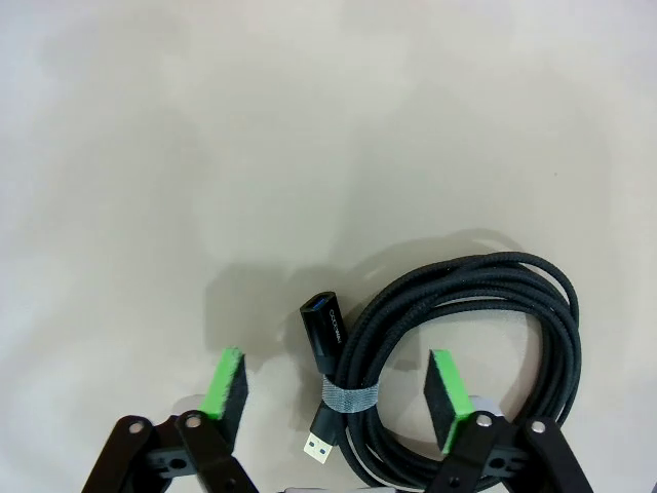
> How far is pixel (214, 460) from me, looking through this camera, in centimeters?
7.7cm
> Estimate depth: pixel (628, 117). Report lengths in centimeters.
14.1cm
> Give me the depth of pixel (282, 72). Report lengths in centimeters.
14.1cm
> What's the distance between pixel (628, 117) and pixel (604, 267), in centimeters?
8.1cm
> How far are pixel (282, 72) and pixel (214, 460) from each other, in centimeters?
14.0cm
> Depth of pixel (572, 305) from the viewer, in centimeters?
14.5cm
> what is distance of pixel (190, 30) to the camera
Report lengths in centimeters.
13.8cm
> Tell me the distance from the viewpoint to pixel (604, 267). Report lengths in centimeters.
15.4cm
